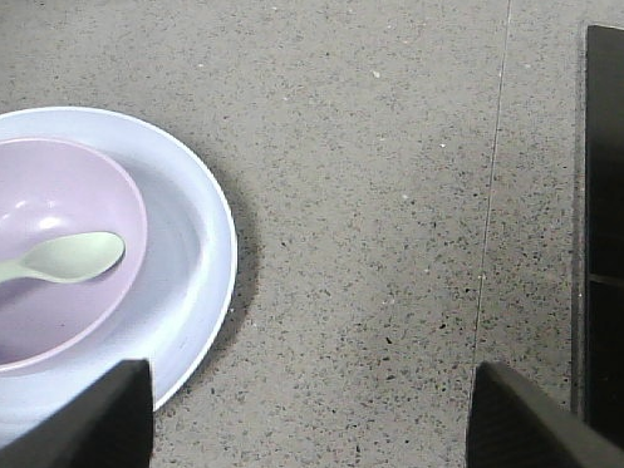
How far should the hand move laterally to line up with the plate located at x=167, y=321 in cm? left: 8.0
How far should the hand move laterally to line up with the bowl located at x=13, y=195 in cm? left: 17.4
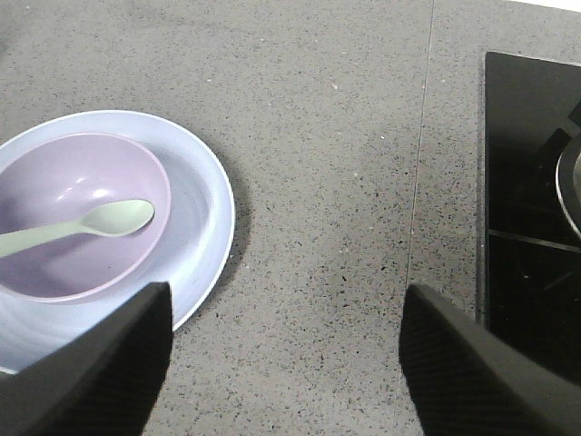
How far should the hand move laterally to line up with the plate located at x=188, y=258 in cm? left: 7.7
How far should the hand move laterally to line up with the lavender bowl in cm? left: 17.2
